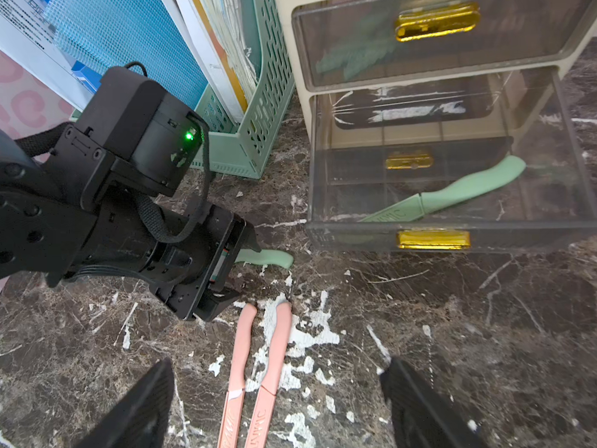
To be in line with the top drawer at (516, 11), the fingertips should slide 15 centimetres right.
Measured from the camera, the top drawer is 18 centimetres away.
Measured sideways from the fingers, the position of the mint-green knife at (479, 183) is 17 centimetres right.
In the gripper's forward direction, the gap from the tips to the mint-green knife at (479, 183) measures 18 centimetres.
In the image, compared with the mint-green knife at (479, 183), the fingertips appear lower.
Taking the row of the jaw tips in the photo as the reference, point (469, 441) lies below it.
